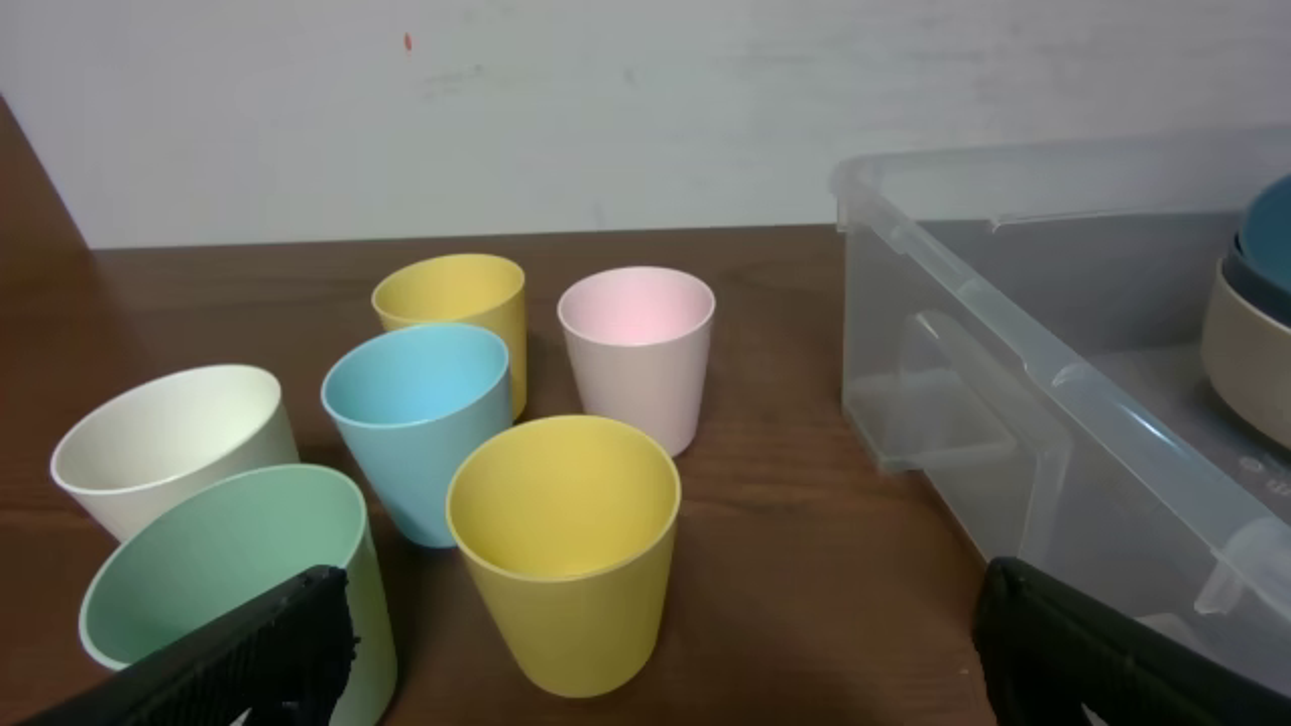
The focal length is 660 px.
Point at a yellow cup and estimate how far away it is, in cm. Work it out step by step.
Pixel: (567, 487)
Edges: (524, 424), (643, 662)
Apparent size = √((643 − 524)² + (662 − 424)²) = 266 px
Real size ≈ 9.7 cm
Depth = focal length × real size ÷ apparent size = 660 × 9.7 ÷ 266 = 24.1 cm
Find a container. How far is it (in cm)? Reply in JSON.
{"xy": [1029, 392], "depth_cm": 18.9}
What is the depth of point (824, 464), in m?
0.340
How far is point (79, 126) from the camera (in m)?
0.540
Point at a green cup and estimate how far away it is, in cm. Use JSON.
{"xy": [275, 523], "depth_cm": 23.3}
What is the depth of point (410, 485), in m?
0.273
